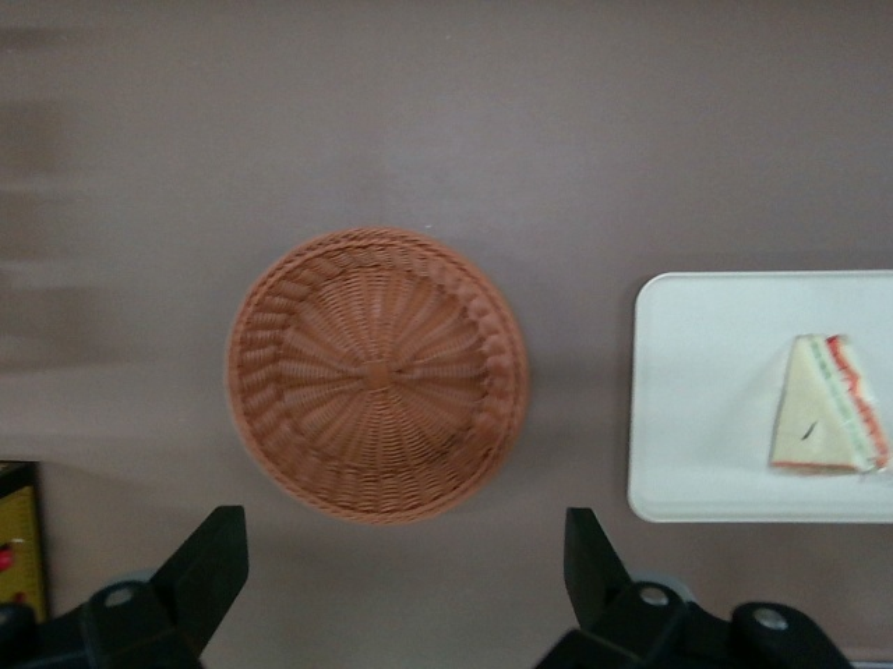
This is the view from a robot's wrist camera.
Is the pointing axis of your fingers within 3 centimetres of the basket at pixel <377, 374>? Yes or no? -> No
Still short of the basket at pixel <377, 374> after the jaws advance 70 centimetres straight ahead? Yes or no? -> No
